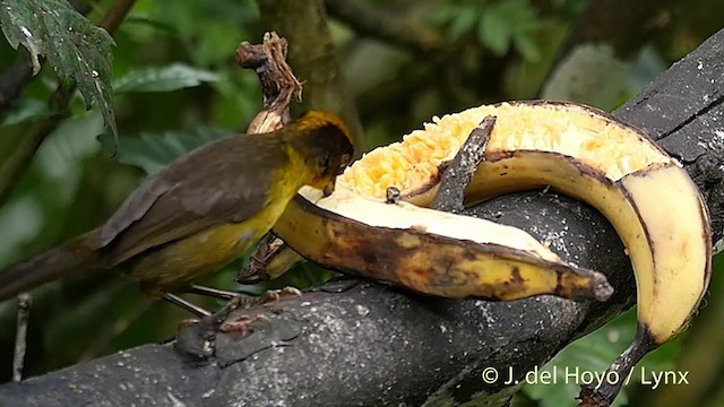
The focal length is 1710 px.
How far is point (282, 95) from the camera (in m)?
0.835
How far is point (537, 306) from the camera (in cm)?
78.7
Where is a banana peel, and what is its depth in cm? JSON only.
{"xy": [431, 249], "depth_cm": 74.9}
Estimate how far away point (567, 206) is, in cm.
85.7
